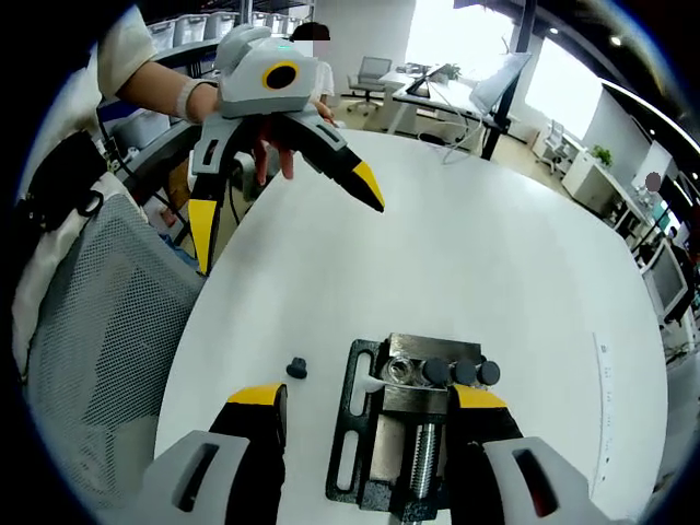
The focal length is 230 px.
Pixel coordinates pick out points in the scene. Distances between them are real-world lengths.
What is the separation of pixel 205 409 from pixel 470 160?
0.671m

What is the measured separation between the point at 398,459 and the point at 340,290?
173 millimetres

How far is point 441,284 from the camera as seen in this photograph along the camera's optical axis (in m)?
0.257

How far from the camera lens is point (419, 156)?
0.440 metres

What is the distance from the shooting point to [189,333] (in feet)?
0.648

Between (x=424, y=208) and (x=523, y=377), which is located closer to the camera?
(x=523, y=377)

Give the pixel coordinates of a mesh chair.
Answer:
(100, 362)

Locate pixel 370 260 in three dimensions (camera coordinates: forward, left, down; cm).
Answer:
(26.9, -1.2, -1.9)

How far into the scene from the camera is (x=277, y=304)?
22.8 centimetres

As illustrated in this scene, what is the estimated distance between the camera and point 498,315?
0.239 metres

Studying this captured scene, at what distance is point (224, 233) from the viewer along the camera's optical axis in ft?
4.183

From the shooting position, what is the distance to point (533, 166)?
8.537 feet

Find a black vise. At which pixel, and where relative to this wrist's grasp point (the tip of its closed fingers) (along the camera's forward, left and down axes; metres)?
(360, 439), offset (0.033, 0.004, 0.073)

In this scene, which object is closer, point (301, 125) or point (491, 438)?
point (491, 438)

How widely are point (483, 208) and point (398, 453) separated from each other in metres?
0.388

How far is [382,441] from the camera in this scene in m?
0.142

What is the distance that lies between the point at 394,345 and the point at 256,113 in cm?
22.0

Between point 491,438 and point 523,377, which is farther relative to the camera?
point 523,377

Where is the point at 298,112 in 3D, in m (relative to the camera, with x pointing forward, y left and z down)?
(0.168, 0.057, -0.151)
